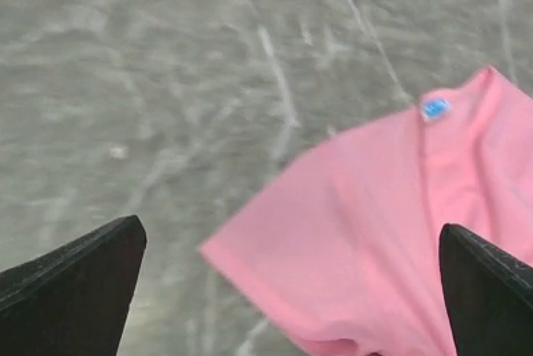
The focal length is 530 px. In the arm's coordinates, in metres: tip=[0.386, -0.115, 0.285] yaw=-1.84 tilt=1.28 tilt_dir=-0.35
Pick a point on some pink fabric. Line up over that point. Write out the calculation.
Pink fabric: at (330, 249)
Going straight down, the gripper lands at: (207, 323)
Offset right in the image ≈ 0.093 m
Offset up in the image ≈ 0.061 m
Image right, in the arm's axes = (cos(yaw), sin(yaw)) = (cos(-1.84), sin(-1.84)) = (-0.266, -0.964)
Image up, in the arm's axes = (-sin(yaw), cos(yaw)) = (0.964, -0.266)
Move = offset right × image right + offset up × image up = 0.093 × (-0.266, -0.964) + 0.061 × (0.964, -0.266) = (0.034, -0.106) m
New position = tip + move = (0.386, -0.115) + (0.034, -0.106) = (0.420, -0.221) m
Length of the move = √(0.034² + (-0.106)²) = 0.111 m
Lined up to begin with (within 0.02 m)? 0.111 ≥ 0.02, so no
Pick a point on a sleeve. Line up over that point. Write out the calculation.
Sleeve: at (288, 249)
Going straight down, the gripper lands at: (207, 323)
Offset right in the image ≈ 0.059 m
Offset up in the image ≈ 0.059 m
Image right, in the arm's axes = (cos(yaw), sin(yaw)) = (cos(-1.84), sin(-1.84)) = (-0.266, -0.964)
Image up, in the arm's axes = (-sin(yaw), cos(yaw)) = (0.964, -0.266)
Move = offset right × image right + offset up × image up = 0.059 × (-0.266, -0.964) + 0.059 × (0.964, -0.266) = (0.041, -0.073) m
New position = tip + move = (0.386, -0.115) + (0.041, -0.073) = (0.427, -0.188) m
Length of the move = √(0.041² + (-0.073)²) = 0.084 m
Lined up to begin with (within 0.02 m)? 0.084 ≥ 0.02, so no
